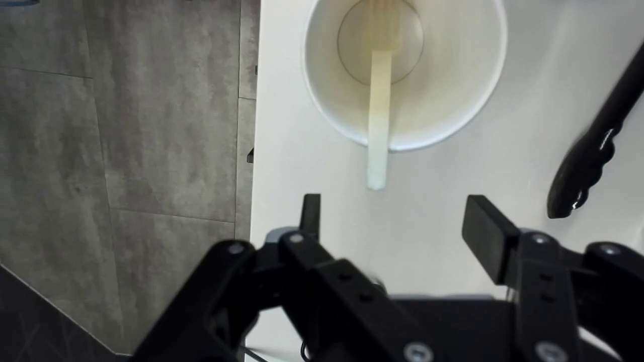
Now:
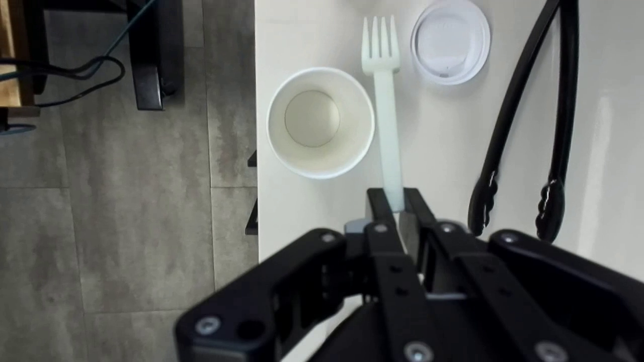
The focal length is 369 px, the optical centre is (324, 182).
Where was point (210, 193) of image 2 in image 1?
[237, 103]
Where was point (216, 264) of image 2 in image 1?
[238, 180]
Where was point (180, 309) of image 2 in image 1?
[200, 219]
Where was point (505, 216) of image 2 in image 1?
[606, 194]
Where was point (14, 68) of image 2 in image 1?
out of view
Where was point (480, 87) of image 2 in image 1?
out of view
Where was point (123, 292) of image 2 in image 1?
[145, 194]
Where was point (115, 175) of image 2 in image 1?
[139, 70]
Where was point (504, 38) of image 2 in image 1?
out of view
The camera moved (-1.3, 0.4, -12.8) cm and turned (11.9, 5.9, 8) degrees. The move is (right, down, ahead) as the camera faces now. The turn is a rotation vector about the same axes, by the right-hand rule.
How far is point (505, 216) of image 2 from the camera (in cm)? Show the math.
Match in image 1: (606, 194)
Lens distortion: small
Corrected for the turn = (606, 194) rotated by (-11.9, -5.9, -8) degrees = (558, 233)
Parallax in x = 558 - 505 = 53 px
Pixels from centre = 558 - 324 = 234 px
Depth = (focal length × move right - pixels from centre × move ahead) / parallax = (369 × (-1.3) - 234 × (-12.8)) / 53 = (-479.7 - (-2995.2)) / 53 = 2515.5 / 53 = 47.5 cm
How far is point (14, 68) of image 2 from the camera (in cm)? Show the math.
Match in image 1: out of view, so can't triangulate
Estimated depth ≈ 49.3 cm
